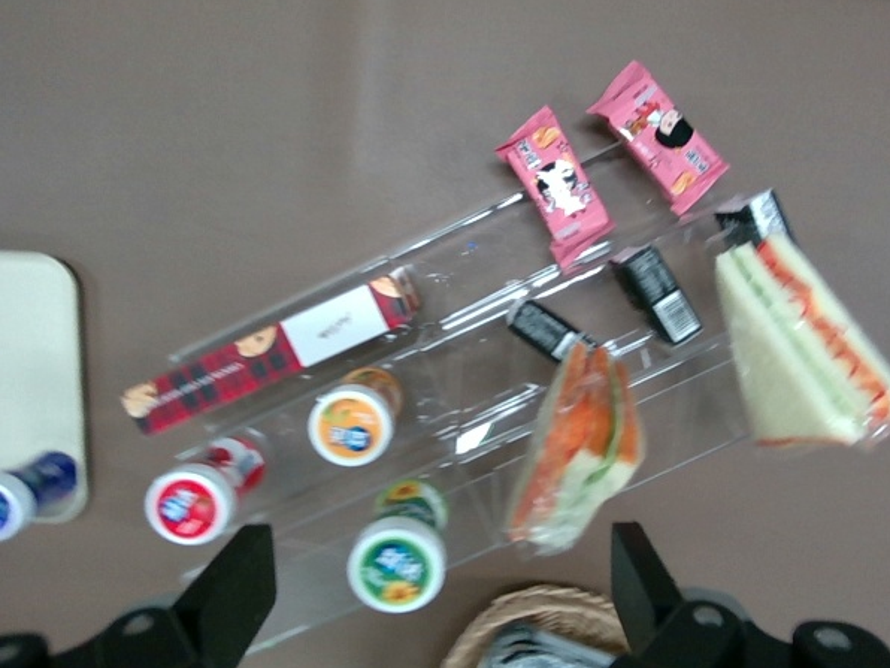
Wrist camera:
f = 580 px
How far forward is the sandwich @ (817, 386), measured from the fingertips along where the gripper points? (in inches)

6.8 in.

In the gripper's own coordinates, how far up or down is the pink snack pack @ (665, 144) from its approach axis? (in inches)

Up: 6.5 in.

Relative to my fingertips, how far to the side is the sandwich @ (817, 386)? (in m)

Right: 0.198 m.

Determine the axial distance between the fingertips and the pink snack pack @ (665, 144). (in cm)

34.5 cm.

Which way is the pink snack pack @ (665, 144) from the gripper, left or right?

Right.

